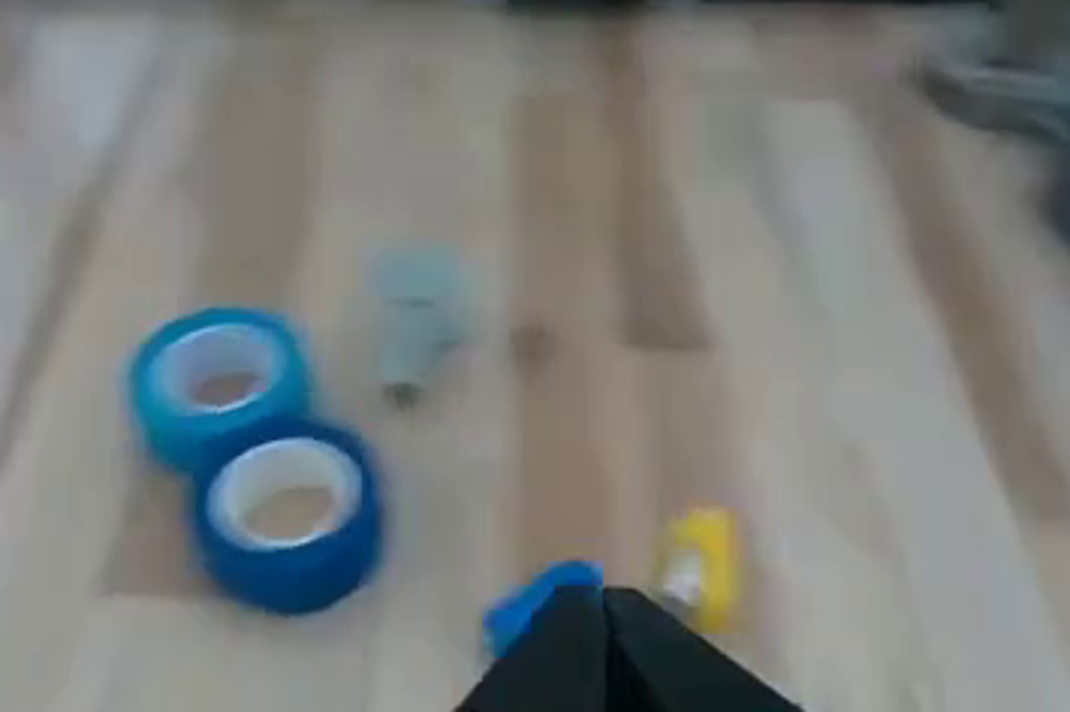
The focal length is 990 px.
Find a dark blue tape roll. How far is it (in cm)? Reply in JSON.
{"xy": [287, 577], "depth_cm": 29.8}
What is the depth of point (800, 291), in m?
0.42
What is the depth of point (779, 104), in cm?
51.3
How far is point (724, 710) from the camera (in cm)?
7.5
